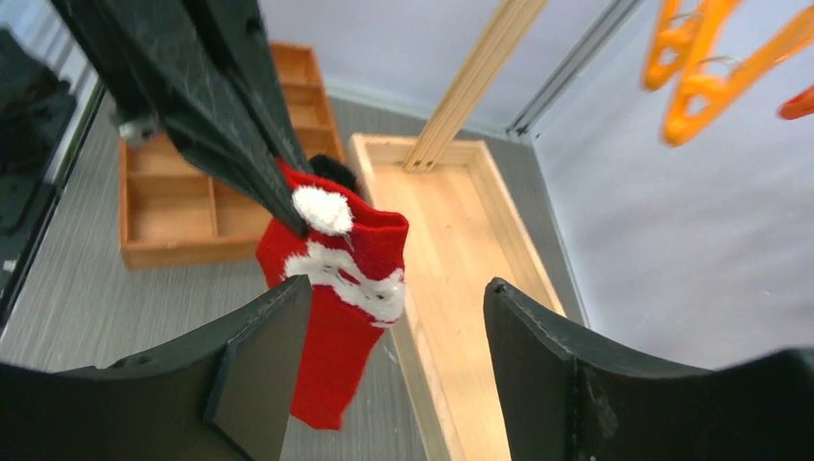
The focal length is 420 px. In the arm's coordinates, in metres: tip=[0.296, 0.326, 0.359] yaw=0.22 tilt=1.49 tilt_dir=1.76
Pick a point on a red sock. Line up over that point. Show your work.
Red sock: pixel (348, 254)
Where the gripper would land: (256, 435)
Error right in the image ≈ -0.011 m, ignoring height (the point only appears right of the landing spot because of the viewpoint)
Error up in the image ≈ 0.023 m
Image right, in the arm's axes = (cos(yaw), sin(yaw)) = (cos(0.22), sin(0.22)) = (0.976, 0.218)
Image up, in the arm's axes = (-sin(yaw), cos(yaw)) = (-0.218, 0.976)
Move = error right · image right + error up · image up = -0.011 · (0.976, 0.218) + 0.023 · (-0.218, 0.976) = (-0.016, 0.020) m
Target = tip + move = (0.296, 0.326) + (-0.016, 0.020) = (0.280, 0.346) m
Distance to move = √((-0.016)² + 0.020²) = 0.026 m
Lined up before moving (within 0.02 m)? 0.026 ≥ 0.02, so no
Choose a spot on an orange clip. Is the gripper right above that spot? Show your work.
Orange clip: pixel (713, 88)
Where the gripper would land: (256, 435)
Error right in the image ≈ 0.094 m
Error up in the image ≈ 0.063 m
Image right, in the arm's axes = (cos(yaw), sin(yaw)) = (cos(0.22), sin(0.22)) = (0.976, 0.218)
Image up, in the arm's axes = (-sin(yaw), cos(yaw)) = (-0.218, 0.976)
Move = error right · image right + error up · image up = 0.094 · (0.976, 0.218) + 0.063 · (-0.218, 0.976) = (0.078, 0.082) m
Target = tip + move = (0.296, 0.326) + (0.078, 0.082) = (0.374, 0.408) m
Distance to move = √(0.078² + 0.082²) = 0.113 m
Lined up (within 0.02 m)? 0.113 ≥ 0.02, so no
